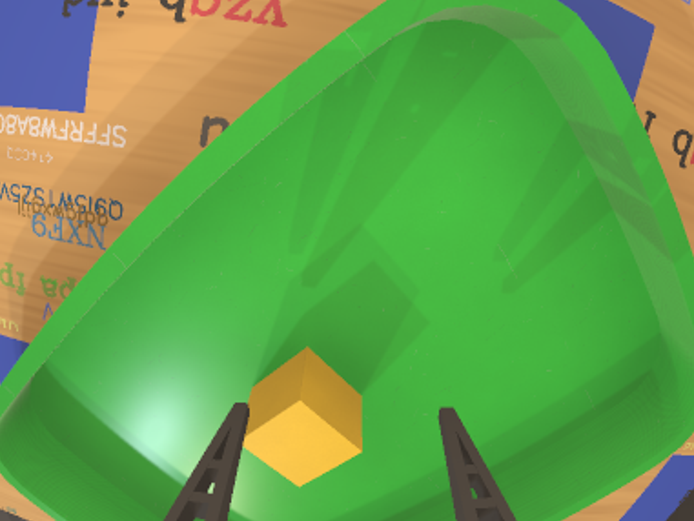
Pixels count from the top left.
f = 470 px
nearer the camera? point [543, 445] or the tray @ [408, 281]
the tray @ [408, 281]
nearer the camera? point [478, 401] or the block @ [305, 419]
the block @ [305, 419]
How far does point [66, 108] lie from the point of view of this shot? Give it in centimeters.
approx. 13.6 centimeters
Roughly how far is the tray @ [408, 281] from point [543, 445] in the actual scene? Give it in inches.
approx. 4.2 inches
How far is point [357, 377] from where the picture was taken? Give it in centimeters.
approx. 17.3 centimeters
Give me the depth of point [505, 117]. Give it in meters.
approx. 0.135 meters
